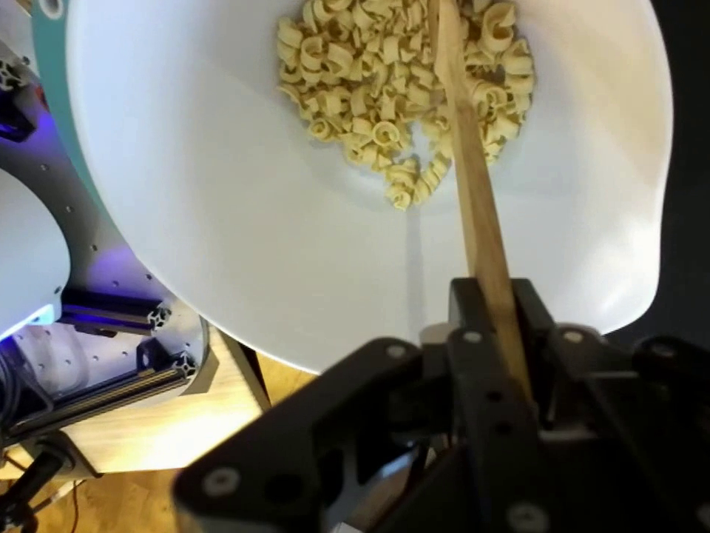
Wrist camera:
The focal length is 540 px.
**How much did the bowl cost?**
Can't tell from the photo.

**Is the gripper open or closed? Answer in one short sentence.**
The gripper is closed around a wooden utensil.

**I want the one farther from the camera, the point at column 606, row 412 or the point at column 71, row 275.**
The point at column 71, row 275

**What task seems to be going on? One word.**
Stirring

